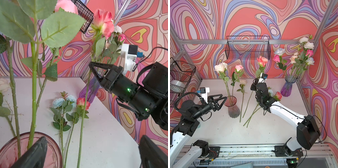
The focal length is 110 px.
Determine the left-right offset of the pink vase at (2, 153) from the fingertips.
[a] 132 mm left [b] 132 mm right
a
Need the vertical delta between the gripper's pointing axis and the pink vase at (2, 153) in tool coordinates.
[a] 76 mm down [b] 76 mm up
a
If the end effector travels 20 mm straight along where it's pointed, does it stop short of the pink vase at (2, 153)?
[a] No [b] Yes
b
